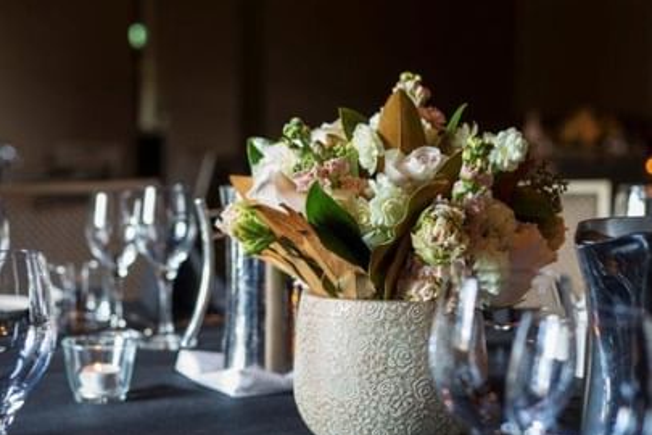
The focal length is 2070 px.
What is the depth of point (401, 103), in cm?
150.2
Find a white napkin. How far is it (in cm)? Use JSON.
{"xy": [231, 377], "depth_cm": 176.0}
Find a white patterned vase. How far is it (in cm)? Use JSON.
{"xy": [369, 376], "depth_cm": 150.9}
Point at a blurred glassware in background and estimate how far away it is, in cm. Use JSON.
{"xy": [165, 248], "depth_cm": 206.1}
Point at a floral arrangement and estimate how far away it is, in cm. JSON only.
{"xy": [396, 202], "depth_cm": 145.6}
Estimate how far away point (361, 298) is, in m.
1.526
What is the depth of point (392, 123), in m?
1.506
